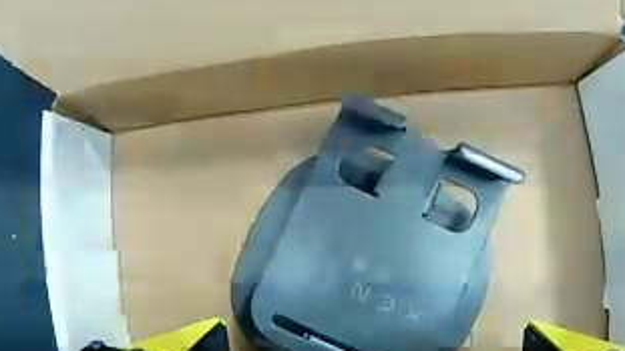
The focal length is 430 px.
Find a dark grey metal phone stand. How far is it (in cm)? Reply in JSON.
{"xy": [364, 287], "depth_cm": 12.0}
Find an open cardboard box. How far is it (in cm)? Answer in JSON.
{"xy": [621, 209], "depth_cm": 12.6}
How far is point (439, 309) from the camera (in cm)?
12.0
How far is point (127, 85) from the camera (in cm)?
11.5
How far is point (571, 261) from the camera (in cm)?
14.1
